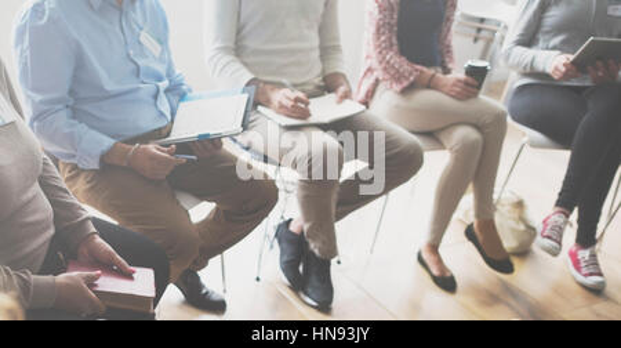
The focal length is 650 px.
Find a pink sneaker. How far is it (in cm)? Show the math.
Location: (587, 268)
Endpoints: (573, 246), (599, 290)
Size in pixels = √((599 − 573)² + (290 − 246)²) = 51 px
Physical size ≈ 17.0 cm
Distance = focal length × physical size / size in pixels = 650 × 17.0 / 51 = 216.7 cm
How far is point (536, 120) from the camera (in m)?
2.096
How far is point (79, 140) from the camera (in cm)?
152.1
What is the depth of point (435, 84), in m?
2.042
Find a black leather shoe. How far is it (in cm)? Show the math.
Location: (290, 254)
Endpoints: (287, 220), (296, 290)
Size in pixels = √((296 − 287)² + (290 − 220)²) = 71 px
Physical size ≈ 21.6 cm
Distance = focal length × physical size / size in pixels = 650 × 21.6 / 71 = 197.7 cm
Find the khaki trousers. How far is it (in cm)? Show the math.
Location: (170, 214)
Endpoints: (68, 184), (267, 214)
Size in pixels = √((267 − 68)² + (214 − 184)²) = 201 px
Physical size ≈ 49.3 cm
Distance = focal length × physical size / size in pixels = 650 × 49.3 / 201 = 159.4 cm
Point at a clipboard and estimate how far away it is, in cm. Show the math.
Location: (211, 116)
Endpoints: (153, 142), (253, 100)
Size in pixels = √((253 − 153)² + (142 − 100)²) = 108 px
Physical size ≈ 27.6 cm
Distance = focal length × physical size / size in pixels = 650 × 27.6 / 108 = 166.1 cm
